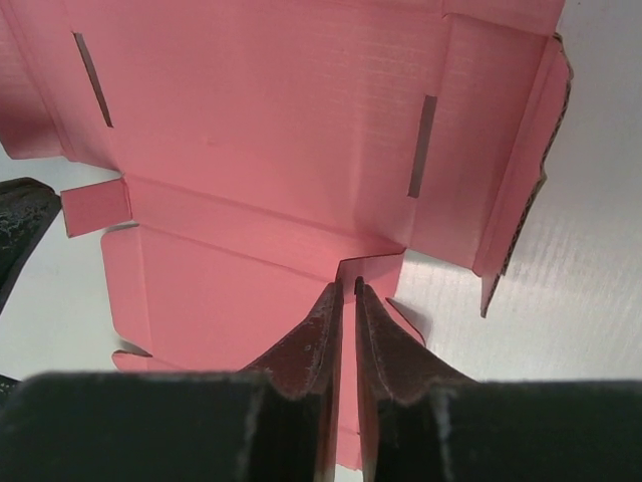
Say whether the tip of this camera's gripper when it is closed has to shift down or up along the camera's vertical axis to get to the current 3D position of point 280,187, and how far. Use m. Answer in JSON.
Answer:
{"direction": "up", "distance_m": 0.037}

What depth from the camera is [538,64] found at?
4.45 inches

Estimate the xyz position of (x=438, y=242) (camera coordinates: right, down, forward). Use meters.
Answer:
(0.042, 0.001, 0.150)

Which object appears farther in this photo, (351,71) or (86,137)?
(86,137)

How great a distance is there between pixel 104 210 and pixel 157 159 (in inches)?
1.30

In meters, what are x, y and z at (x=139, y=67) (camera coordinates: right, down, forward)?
(-0.065, -0.063, 0.161)

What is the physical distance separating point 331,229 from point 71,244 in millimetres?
146

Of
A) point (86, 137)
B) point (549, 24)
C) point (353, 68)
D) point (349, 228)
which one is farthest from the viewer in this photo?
point (86, 137)

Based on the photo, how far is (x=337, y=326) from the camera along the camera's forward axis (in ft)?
0.340

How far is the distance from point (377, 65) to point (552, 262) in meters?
0.086

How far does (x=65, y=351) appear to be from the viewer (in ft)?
0.906

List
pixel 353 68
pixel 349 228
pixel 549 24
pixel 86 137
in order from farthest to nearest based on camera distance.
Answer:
1. pixel 86 137
2. pixel 349 228
3. pixel 353 68
4. pixel 549 24

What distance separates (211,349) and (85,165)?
0.104 meters

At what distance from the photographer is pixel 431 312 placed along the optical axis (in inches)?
6.56

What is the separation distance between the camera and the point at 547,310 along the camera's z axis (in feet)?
0.487

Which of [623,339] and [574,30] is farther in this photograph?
[623,339]

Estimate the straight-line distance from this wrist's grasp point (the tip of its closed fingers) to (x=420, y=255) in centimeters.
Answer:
3.0

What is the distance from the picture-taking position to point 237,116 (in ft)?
0.516

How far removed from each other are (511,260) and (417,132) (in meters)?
0.055

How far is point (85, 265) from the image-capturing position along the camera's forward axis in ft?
0.760

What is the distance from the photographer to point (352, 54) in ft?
0.429

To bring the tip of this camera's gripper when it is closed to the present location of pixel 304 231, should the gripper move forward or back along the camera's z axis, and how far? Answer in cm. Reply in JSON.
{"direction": "forward", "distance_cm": 2.1}

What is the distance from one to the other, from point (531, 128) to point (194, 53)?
0.369 ft

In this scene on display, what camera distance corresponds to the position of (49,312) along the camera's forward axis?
0.263m

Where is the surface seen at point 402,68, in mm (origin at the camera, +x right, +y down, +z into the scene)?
(25, -51, 127)

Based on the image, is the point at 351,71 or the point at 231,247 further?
the point at 231,247

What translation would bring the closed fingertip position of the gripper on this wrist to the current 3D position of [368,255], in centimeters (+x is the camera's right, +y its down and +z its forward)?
(0.8, -1.1, 1.5)
